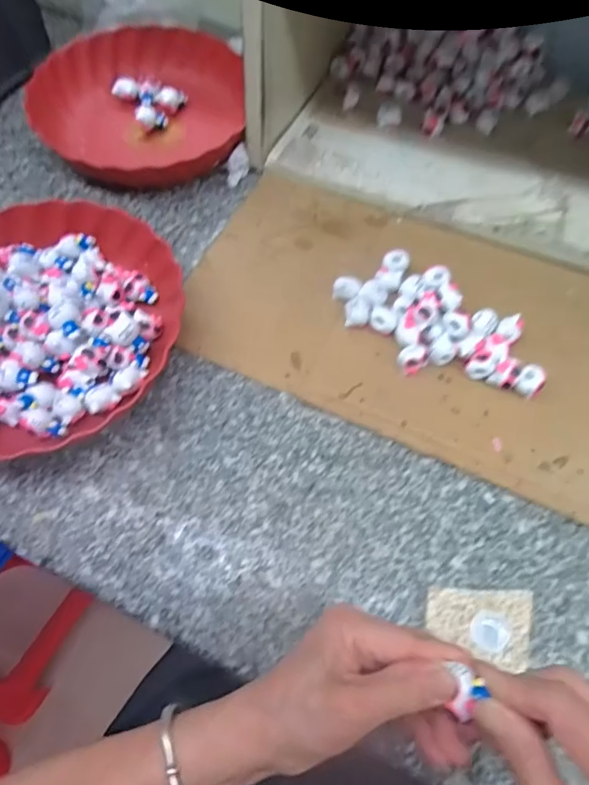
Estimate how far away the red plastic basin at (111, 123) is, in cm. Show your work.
Edges: (24, 105), (245, 105)
Physical size ≈ 24.4 cm
Size in the image = 245 - 24 = 221 px
Focal length ≈ 470 px
Distance from the camera = focal length × physical size / size in the image = 470 × 24.4 / 221 = 51.9 cm
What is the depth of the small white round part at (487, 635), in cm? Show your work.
Edges: (487, 611), (487, 653)
Physical size ≈ 2.9 cm
Size in the image = 653 - 611 = 42 px
Distance from the camera = focal length × physical size / size in the image = 470 × 2.9 / 42 = 32.5 cm
